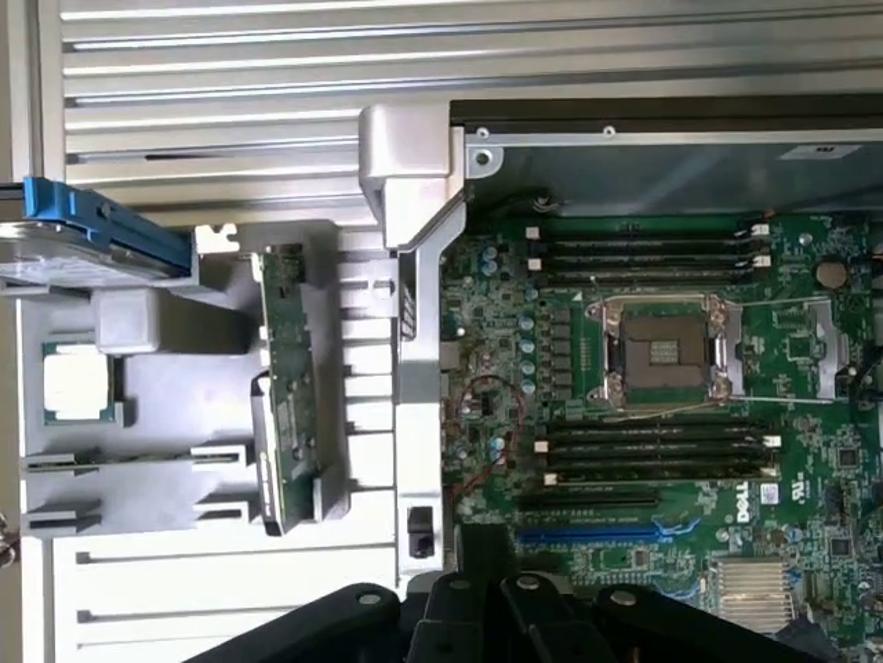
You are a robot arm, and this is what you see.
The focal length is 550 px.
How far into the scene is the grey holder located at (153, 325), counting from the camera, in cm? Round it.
23 centimetres
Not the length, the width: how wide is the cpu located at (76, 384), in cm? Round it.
5 centimetres
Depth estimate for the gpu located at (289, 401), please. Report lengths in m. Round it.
0.31 metres
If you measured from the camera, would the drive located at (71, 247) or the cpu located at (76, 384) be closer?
the drive
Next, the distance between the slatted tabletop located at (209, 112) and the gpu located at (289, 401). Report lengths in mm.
222 millimetres
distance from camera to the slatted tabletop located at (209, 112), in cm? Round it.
38 centimetres
